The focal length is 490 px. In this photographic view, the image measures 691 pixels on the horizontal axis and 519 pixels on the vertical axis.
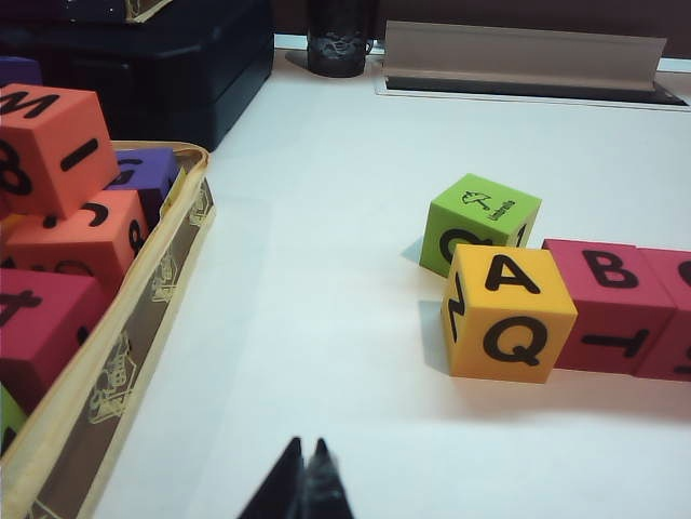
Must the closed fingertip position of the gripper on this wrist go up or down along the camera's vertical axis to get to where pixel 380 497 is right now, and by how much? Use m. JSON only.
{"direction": "down", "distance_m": 0.061}

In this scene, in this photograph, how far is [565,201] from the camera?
40.8 cm

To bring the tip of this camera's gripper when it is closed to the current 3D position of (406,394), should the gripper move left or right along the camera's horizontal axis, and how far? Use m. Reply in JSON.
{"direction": "right", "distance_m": 0.035}

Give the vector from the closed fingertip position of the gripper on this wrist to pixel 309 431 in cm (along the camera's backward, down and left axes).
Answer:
(-13.3, 4.2, 1.2)

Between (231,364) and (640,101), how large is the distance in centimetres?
59.9

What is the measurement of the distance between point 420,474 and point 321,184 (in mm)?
255

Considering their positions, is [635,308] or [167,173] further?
[167,173]

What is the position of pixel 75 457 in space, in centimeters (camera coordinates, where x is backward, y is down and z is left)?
(-18.6, 7.4, 10.6)

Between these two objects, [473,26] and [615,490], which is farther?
[473,26]

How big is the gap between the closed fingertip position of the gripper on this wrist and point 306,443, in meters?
0.137

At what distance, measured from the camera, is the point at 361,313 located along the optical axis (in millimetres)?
292

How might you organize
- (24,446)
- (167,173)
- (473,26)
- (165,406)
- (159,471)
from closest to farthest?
(24,446), (159,471), (165,406), (167,173), (473,26)

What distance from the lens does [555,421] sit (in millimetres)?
240

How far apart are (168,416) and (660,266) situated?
260mm

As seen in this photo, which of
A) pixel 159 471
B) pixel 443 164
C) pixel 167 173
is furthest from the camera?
pixel 443 164

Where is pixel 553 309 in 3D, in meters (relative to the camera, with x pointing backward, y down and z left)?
(-0.229, 0.023, -0.092)

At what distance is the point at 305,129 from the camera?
492 mm

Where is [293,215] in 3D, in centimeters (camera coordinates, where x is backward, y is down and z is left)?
(-36.8, -3.4, 4.6)

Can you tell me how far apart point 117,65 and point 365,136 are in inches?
8.77

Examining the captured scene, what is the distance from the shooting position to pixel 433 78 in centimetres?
63.5

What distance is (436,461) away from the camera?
0.220 metres

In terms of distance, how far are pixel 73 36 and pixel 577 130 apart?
1.574 ft

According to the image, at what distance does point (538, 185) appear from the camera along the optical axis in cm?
42.7

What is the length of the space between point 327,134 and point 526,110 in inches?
9.50

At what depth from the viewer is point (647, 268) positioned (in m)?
0.258

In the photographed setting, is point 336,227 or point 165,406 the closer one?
point 165,406

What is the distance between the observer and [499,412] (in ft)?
0.796
